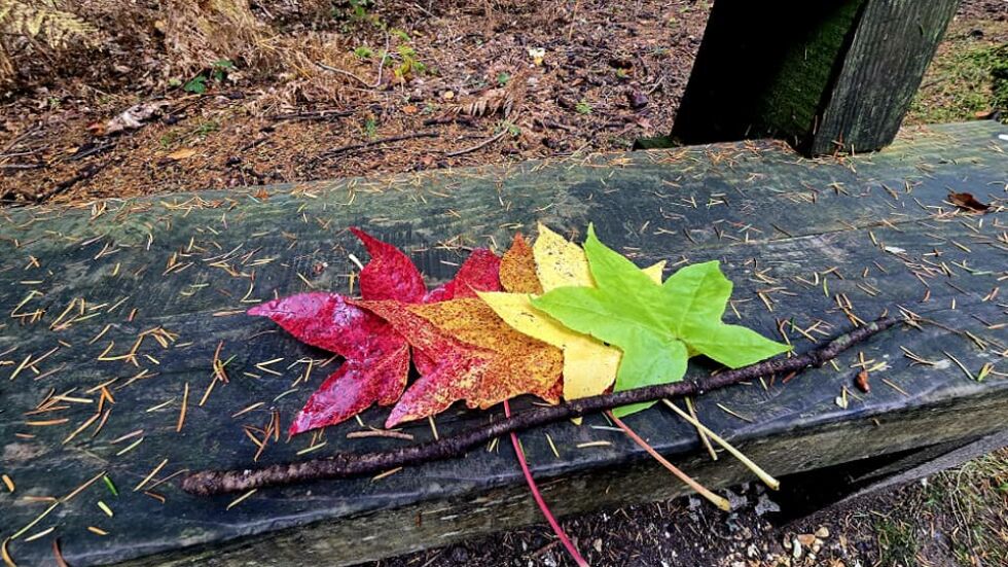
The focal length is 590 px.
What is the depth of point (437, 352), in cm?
29.4
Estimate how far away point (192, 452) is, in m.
0.271
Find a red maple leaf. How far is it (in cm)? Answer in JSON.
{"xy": [369, 330], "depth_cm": 30.7}
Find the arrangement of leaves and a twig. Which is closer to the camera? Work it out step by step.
Arrangement of leaves: at (512, 328), depth: about 30.5 cm
Twig: at (506, 426), depth: about 27.3 cm
Comparison: 27.3 < 30.5
Answer: twig
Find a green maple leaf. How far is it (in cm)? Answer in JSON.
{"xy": [656, 318], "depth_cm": 30.6}
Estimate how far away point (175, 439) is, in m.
0.276
